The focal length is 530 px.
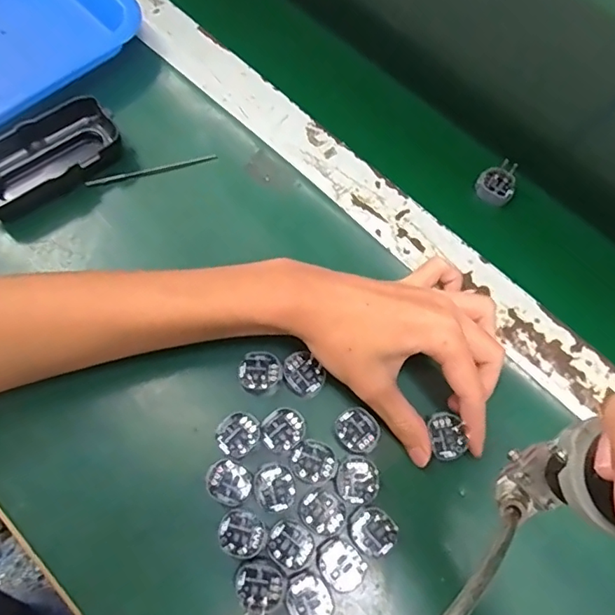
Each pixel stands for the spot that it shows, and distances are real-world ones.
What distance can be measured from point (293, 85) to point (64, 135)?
1.638 ft

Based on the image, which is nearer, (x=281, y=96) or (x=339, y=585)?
(x=339, y=585)

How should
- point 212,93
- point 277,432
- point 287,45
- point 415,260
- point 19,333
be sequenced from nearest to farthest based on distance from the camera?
point 19,333, point 277,432, point 415,260, point 212,93, point 287,45

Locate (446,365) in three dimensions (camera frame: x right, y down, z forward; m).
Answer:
(0.081, 0.033, 0.309)

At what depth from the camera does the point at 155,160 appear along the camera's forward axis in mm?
416

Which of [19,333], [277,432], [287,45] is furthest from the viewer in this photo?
[287,45]

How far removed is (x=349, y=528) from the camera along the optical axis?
1.024 feet

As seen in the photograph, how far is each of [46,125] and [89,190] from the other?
0.179ft

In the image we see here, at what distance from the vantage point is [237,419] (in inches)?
13.00

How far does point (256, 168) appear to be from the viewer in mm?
403

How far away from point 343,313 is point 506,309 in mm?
143

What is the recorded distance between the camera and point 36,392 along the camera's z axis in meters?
0.338

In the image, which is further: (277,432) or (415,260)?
(415,260)

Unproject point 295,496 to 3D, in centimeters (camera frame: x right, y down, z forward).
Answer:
(-0.7, 11.3, 31.8)

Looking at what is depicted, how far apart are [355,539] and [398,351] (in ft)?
0.369

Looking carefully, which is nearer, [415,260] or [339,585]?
[339,585]

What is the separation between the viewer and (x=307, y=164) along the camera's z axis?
0.412 metres

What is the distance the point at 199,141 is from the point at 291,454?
0.806 feet

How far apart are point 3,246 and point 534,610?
42.2 cm

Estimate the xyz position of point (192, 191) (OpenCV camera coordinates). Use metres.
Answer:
(-0.090, -0.091, 0.413)

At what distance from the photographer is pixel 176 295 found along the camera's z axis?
300 millimetres

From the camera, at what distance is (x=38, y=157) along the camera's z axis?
39.9 cm

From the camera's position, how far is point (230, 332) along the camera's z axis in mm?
321
